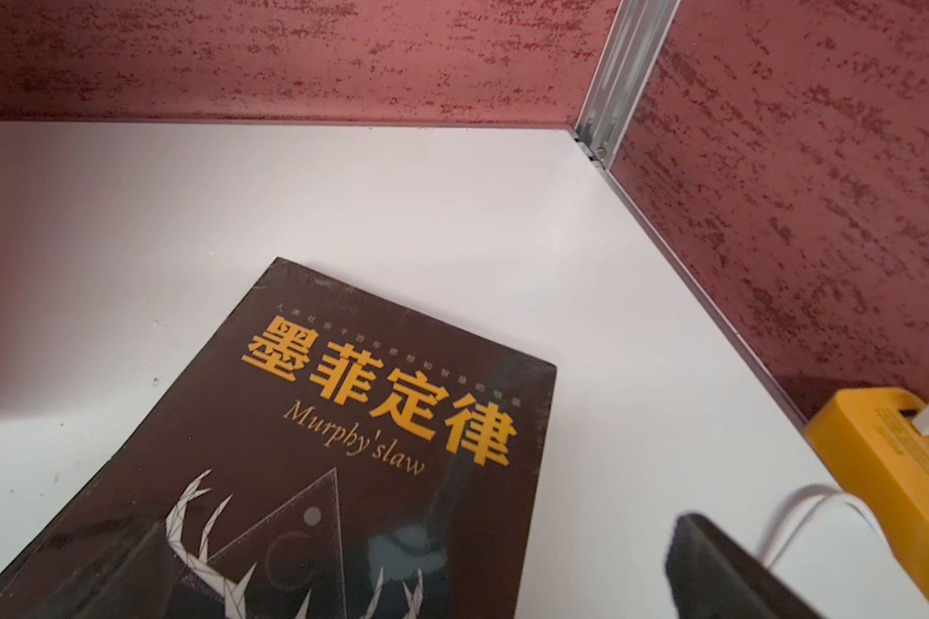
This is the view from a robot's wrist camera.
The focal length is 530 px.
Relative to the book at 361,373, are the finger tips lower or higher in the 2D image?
Lower

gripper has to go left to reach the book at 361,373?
Yep

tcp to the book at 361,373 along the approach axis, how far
0.123 meters

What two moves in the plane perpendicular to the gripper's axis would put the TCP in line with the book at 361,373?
Left by 0.024 meters, down by 0.061 meters

